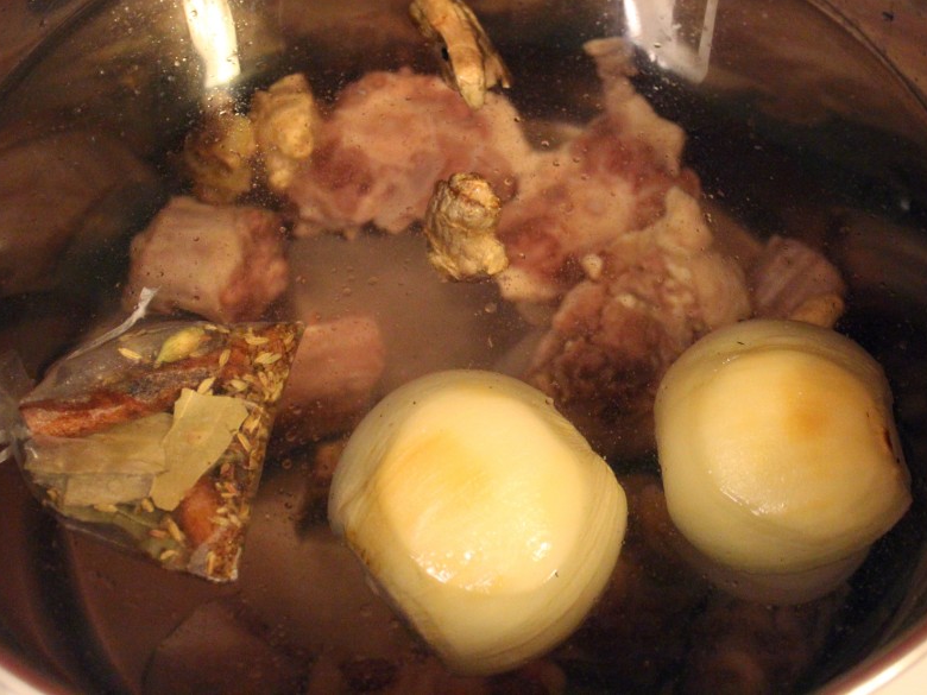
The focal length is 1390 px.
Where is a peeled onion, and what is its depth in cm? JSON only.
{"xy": [479, 516], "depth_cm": 38.3}
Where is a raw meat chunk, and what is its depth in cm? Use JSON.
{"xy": [210, 260], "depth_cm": 47.4}
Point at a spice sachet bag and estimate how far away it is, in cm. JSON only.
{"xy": [156, 437], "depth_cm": 42.2}
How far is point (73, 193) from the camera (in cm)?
49.1
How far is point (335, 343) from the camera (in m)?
0.459
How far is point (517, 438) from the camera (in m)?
0.396
